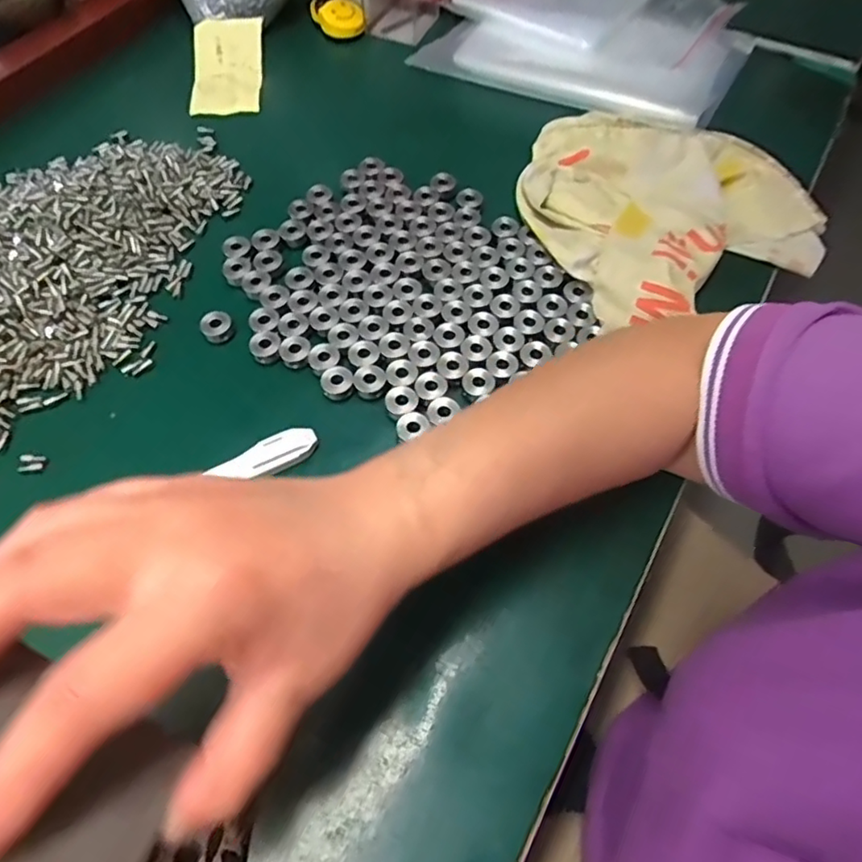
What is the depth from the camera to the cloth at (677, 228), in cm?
42.1
